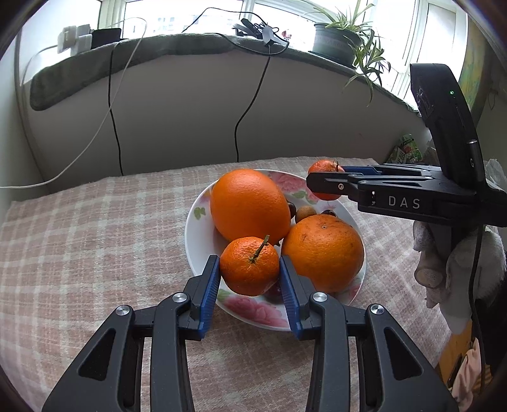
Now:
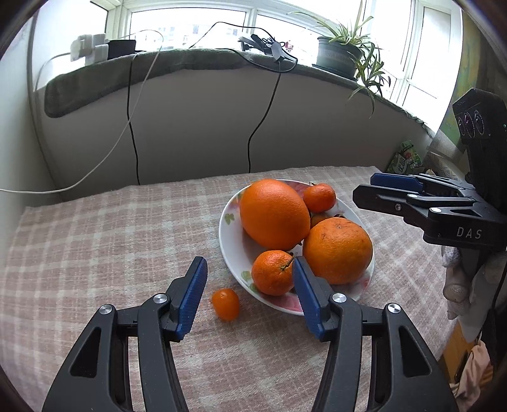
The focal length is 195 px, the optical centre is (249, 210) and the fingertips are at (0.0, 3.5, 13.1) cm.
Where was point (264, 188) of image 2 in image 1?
[235, 180]
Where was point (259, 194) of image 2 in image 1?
[229, 186]
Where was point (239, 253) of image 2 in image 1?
[207, 252]
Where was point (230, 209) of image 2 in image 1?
[201, 203]
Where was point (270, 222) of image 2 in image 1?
[241, 218]
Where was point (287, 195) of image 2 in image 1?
[261, 187]
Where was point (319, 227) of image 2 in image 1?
[301, 226]
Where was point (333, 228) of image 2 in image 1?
[316, 227]
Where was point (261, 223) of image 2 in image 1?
[231, 219]
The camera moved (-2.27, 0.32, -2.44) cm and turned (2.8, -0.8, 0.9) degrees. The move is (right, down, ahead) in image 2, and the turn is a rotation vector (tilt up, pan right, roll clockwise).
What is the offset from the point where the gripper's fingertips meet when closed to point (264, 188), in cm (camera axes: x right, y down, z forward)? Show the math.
Match in image 1: (235, 180)
Lens distortion: small
Without the rotation = (235, 180) rotated by (-2.8, 0.8, -0.9) degrees = (237, 190)
Parallax in x = 237 - 264 = -27 px
Pixels from centre = 237 - 249 = -12 px
Depth = (focal length * move right - pixels from centre * move ahead) / parallax = (195 * (-2.27) - (-12) * (-2.44)) / (-27) = (-442.65 - 29.28) / (-27) = -471.93 / (-27) = 17.5 cm
Right of the camera = (x - centre x) * depth / focal length = (264 - 249) * 17.5 / 195 = 1.3 cm
Down from the camera = (y - centre y) * depth / focal length = (188 - 210) * 17.5 / 195 = -2.0 cm
From the fingertips = (right, down, depth) - fingertips = (1.3, -2.0, 17.5) - (0.0, 3.5, 13.1) = (1.3, -5.5, 4.4) cm
Between the fingers? no
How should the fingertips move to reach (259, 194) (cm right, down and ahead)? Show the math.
Match in image 1: (229, 186)
Lens distortion: small
Without the rotation = (229, 186) rotated by (-2.8, 0.8, -0.9) degrees = (232, 196)
Parallax in x = 232 - 259 = -27 px
Pixels from centre = 232 - 249 = -17 px
Depth = (focal length * move right - pixels from centre * move ahead) / parallax = (195 * (-2.27) - (-17) * (-2.44)) / (-27) = (-442.65 - 41.48) / (-27) = -484.13 / (-27) = 17.9 cm
Right of the camera = (x - centre x) * depth / focal length = (259 - 249) * 17.9 / 195 = 0.9 cm
Down from the camera = (y - centre y) * depth / focal length = (194 - 210) * 17.9 / 195 = -1.5 cm
From the fingertips = (right, down, depth) - fingertips = (0.9, -1.5, 17.9) - (0.0, 3.5, 13.1) = (0.9, -5.0, 4.8) cm
Between the fingers? no
